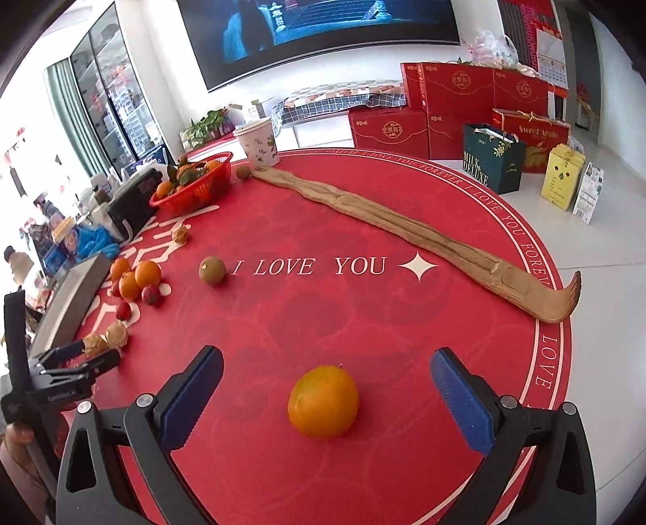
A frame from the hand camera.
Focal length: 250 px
The range from the camera to pixel 395,170 is 29 centimeters.
Between pixel 160,148 and pixel 290,334, the greater distance from the camera belongs to pixel 160,148.
From where the picture was taken, pixel 516,326 is about 12 centimeters away.
From the lens, pixel 193,334 is about 18 centimeters away.
The straight-line distance between pixel 290,334 and pixel 160,148 is 221 centimeters.
In the comparison between pixel 439,139 and pixel 307,402, the closer to the camera is pixel 307,402.
Pixel 193,334 and pixel 307,402 are 13 centimeters apart.
